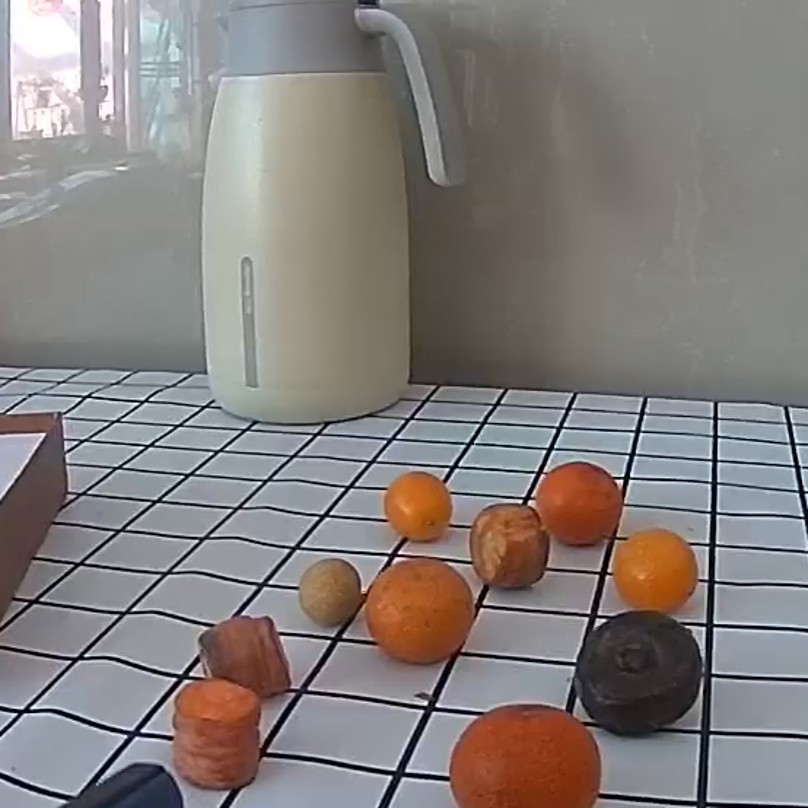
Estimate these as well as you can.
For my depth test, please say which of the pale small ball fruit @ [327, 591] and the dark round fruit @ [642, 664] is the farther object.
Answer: pale small ball fruit
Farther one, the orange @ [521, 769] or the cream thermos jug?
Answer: cream thermos jug
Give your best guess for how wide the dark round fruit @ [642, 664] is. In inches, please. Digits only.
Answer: 1.7
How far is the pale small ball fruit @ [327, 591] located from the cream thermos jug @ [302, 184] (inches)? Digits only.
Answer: 12.1
